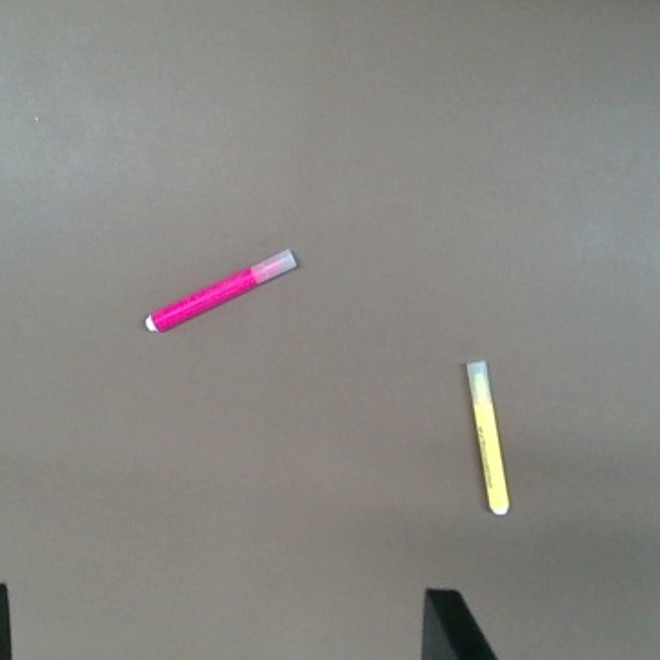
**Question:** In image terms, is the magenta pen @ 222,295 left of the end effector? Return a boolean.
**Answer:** true

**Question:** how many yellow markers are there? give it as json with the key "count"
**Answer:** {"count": 1}

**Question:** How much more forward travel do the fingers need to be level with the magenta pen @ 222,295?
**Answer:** 427 mm

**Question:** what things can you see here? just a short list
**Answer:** a pink marker, a yellow marker, dark gripper fingers

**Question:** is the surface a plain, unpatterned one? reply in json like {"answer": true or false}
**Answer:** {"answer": true}

